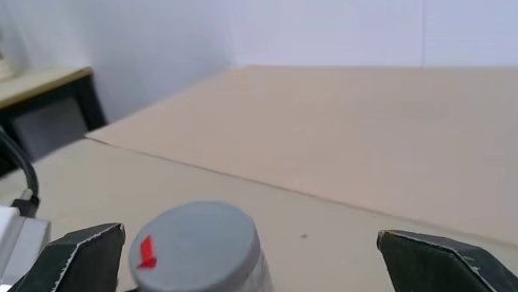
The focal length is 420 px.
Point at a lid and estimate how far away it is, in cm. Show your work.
Position in the image: (196, 244)
Edges: (131, 250), (259, 250)
Span in pixels = 259 - 131 = 128 px
True span ≈ 5.6 cm
Distance from the camera = focal length × true span / span in pixels = 420 × 5.6 / 128 = 18.4 cm
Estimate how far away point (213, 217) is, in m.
0.189
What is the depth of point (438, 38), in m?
0.623
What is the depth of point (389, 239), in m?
0.098
